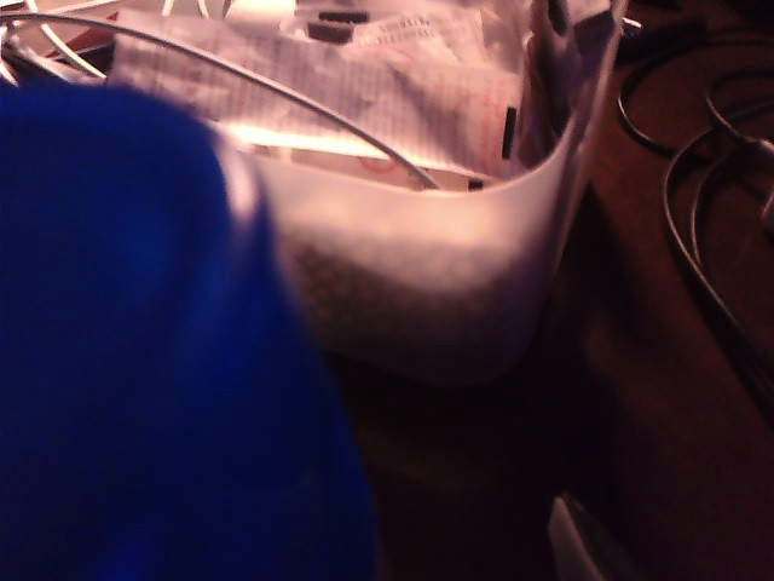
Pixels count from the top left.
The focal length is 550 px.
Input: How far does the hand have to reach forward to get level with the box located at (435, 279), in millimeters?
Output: Around 67 millimeters
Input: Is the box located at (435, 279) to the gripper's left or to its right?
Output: Right
